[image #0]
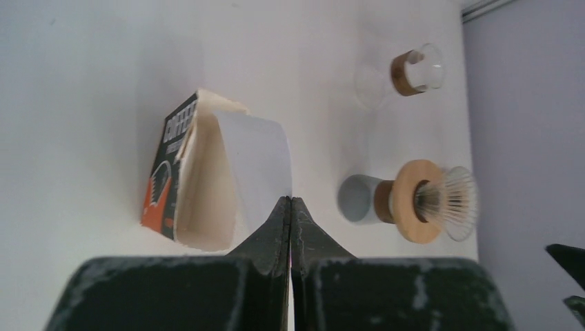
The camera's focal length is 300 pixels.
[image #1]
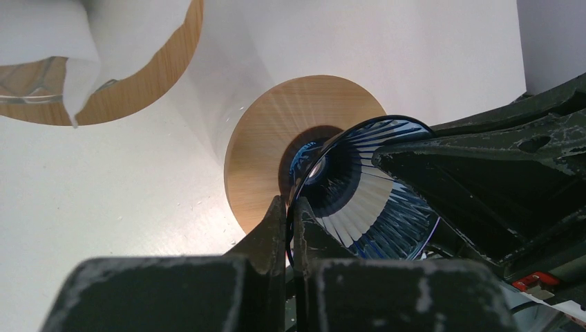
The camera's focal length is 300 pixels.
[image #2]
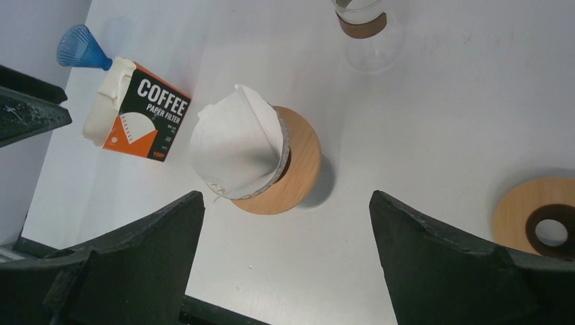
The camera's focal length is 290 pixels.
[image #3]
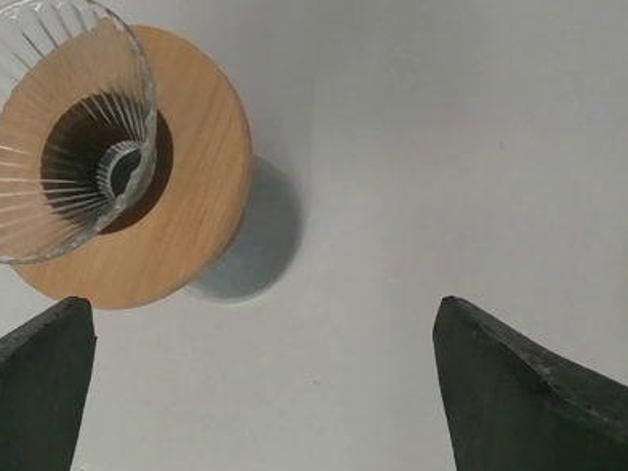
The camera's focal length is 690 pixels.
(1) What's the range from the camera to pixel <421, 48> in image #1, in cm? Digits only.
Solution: 37.6
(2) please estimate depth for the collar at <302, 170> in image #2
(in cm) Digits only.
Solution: 29.8
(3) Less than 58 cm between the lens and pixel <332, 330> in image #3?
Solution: Yes
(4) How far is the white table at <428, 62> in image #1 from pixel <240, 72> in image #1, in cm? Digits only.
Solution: 25.1
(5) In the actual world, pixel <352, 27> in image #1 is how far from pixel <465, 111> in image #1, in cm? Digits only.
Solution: 22.6
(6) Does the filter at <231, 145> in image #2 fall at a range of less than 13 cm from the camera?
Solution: No
